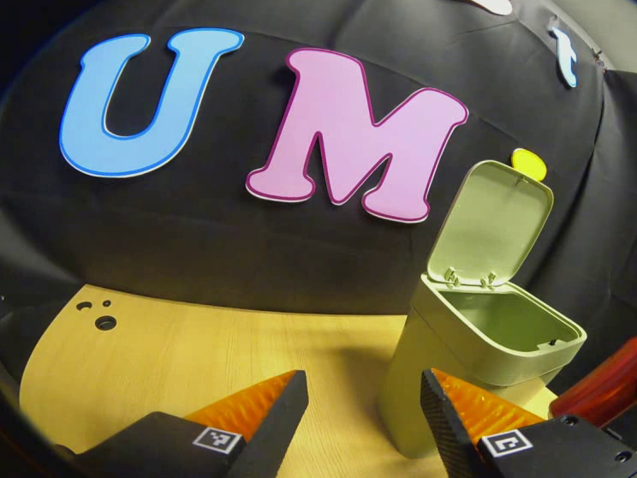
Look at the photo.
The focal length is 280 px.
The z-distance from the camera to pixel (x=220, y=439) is 6.5 cm.
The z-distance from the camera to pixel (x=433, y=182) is 49.4 cm.
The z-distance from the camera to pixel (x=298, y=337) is 56.7 cm.
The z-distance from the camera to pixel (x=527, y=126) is 46.3 cm.
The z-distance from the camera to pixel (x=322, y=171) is 45.6 cm.
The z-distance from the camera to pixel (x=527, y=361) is 16.7 cm.
